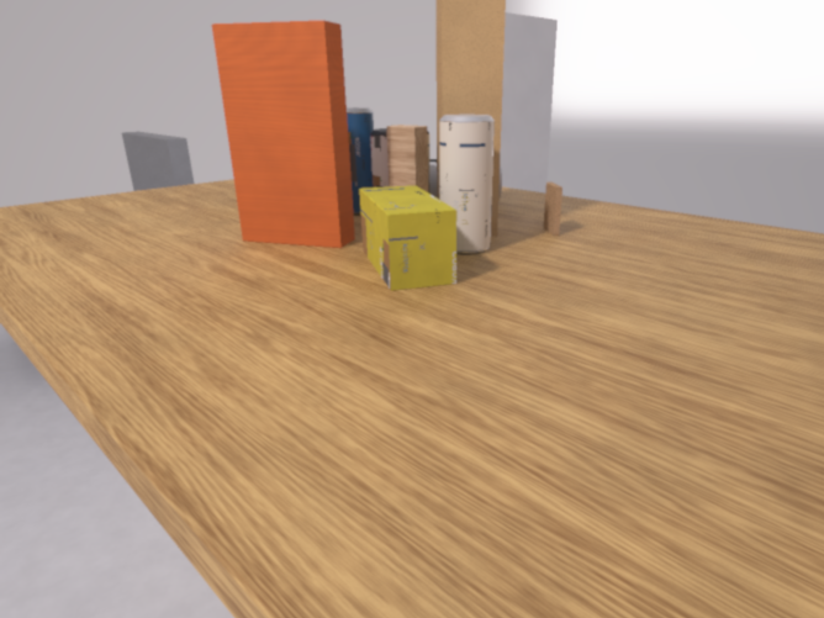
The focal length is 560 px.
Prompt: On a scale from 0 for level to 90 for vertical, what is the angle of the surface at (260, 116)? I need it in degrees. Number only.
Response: 90

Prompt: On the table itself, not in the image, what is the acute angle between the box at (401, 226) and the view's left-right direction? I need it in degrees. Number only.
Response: 75

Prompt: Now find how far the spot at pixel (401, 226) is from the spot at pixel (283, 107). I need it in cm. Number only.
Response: 21.0

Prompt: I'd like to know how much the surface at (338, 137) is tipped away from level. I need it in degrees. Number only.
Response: 89

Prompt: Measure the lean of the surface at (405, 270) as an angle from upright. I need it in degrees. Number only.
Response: 0

